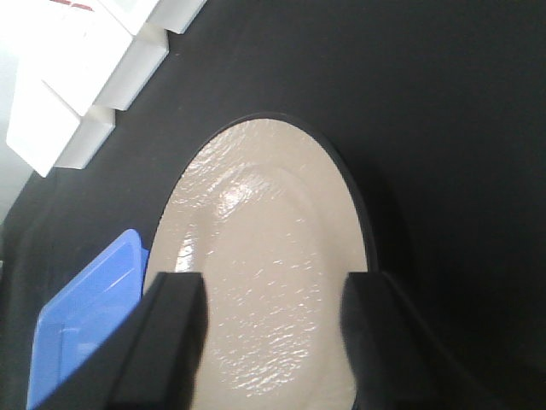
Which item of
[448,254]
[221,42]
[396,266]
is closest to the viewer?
[448,254]

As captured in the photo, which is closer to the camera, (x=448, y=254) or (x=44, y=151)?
(x=448, y=254)

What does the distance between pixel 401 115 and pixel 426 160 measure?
0.113 ft

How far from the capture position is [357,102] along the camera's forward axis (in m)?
0.269

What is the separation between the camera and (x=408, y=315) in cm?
9.1

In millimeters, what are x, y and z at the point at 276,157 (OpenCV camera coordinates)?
(2, -21, 262)

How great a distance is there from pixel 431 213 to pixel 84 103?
1.707 ft

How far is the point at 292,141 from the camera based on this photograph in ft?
0.791

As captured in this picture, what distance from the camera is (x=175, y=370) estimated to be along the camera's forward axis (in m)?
0.076

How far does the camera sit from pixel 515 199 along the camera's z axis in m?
0.183

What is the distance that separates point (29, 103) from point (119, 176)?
21.7 cm

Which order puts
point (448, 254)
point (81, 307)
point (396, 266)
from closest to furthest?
point (448, 254)
point (396, 266)
point (81, 307)

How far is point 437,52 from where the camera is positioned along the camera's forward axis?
232mm

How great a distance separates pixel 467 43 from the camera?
0.219 meters

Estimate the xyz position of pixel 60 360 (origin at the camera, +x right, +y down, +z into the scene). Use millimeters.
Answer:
(-286, 228, 571)

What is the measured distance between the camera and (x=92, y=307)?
0.536 m

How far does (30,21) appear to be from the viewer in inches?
27.85

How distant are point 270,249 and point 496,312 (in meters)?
0.133

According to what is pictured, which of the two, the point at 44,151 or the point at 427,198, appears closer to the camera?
the point at 427,198

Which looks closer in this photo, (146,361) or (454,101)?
(146,361)

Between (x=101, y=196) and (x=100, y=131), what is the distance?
10.4 centimetres

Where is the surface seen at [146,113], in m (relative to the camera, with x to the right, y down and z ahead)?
(-0.166, -0.102, 0.552)

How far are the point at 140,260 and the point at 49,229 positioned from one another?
44.8 cm
